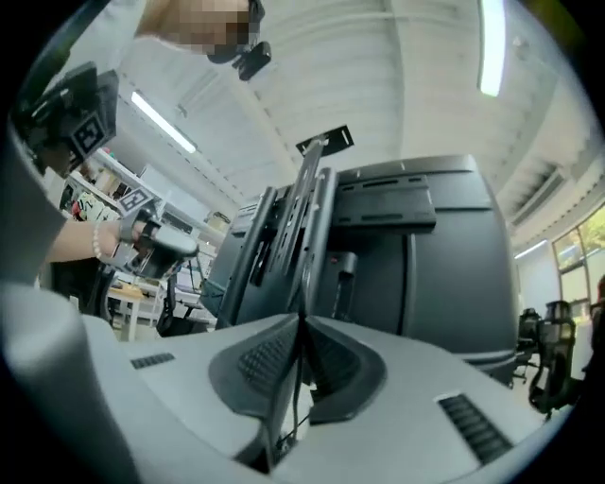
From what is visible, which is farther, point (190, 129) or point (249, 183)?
point (249, 183)

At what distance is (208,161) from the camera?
2.232 meters

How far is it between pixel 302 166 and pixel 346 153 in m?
1.627

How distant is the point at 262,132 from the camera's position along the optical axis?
1469mm

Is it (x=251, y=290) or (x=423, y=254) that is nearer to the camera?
(x=423, y=254)

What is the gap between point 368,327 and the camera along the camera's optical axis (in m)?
0.254

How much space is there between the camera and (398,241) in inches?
11.89

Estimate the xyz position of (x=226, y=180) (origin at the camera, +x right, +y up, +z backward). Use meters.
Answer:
(-1.628, 1.298, -2.730)

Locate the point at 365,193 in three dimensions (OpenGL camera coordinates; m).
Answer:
(0.146, 0.109, -0.305)

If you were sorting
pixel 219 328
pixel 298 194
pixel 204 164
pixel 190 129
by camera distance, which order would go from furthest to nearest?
pixel 204 164, pixel 190 129, pixel 298 194, pixel 219 328

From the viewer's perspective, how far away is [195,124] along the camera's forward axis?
148.8cm

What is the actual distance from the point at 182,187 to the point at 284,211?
327.1 cm

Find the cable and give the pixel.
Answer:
(295, 408)

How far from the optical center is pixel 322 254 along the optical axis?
26.5cm

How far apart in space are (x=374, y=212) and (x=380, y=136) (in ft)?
5.809

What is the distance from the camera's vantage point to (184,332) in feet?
3.432

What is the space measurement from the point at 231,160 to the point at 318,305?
276.1cm

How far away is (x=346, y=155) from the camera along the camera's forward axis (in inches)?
68.37
